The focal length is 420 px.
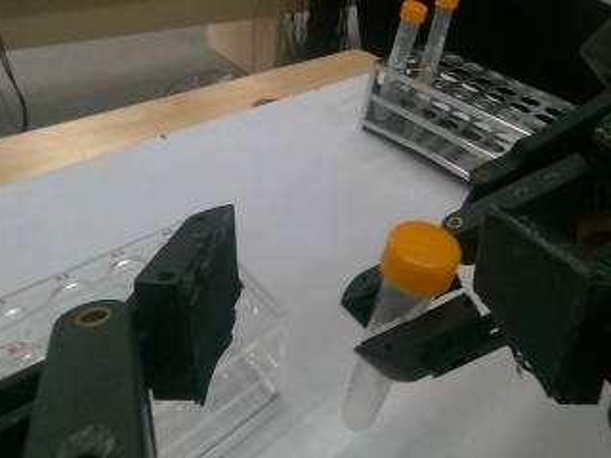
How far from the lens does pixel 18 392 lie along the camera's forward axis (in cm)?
6.4

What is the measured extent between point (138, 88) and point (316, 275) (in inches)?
74.20

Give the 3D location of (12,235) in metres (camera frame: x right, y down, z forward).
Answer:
(-0.198, 0.005, 0.283)

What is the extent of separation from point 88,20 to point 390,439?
4.989ft

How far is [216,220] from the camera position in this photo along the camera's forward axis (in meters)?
0.094

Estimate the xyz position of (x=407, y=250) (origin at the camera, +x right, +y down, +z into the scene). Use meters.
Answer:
(0.028, 0.006, 0.112)

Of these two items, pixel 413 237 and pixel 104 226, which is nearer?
pixel 413 237

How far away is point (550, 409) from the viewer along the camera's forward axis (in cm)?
23.3

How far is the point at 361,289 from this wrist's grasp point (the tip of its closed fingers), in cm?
3.6

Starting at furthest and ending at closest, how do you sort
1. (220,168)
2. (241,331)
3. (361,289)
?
(220,168) > (241,331) > (361,289)

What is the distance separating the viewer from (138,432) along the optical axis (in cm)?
4.9

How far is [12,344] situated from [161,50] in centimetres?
236.5

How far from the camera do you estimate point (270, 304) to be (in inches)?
7.09

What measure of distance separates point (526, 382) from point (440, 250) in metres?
0.183

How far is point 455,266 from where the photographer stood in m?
0.109

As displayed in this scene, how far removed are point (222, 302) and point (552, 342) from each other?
6.6 cm

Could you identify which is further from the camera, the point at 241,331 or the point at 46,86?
the point at 46,86

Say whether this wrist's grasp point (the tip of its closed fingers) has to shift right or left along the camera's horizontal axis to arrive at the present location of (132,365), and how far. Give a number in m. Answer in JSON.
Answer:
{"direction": "left", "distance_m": 0.037}

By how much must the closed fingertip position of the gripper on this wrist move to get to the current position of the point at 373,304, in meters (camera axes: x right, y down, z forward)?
(0.011, 0.024, 0.030)

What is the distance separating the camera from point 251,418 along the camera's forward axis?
8.39 inches

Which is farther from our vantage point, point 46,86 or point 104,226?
point 46,86

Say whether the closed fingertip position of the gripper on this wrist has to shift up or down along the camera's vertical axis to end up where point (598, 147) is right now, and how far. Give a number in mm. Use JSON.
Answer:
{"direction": "up", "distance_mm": 28}

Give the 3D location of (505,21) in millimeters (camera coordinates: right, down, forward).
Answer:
(485, -504, 990)

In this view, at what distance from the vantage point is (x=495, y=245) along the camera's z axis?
9.1cm

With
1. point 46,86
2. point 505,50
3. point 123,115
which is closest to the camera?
point 123,115

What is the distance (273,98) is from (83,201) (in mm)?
275

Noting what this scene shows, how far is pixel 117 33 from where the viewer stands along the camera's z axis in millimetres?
1393
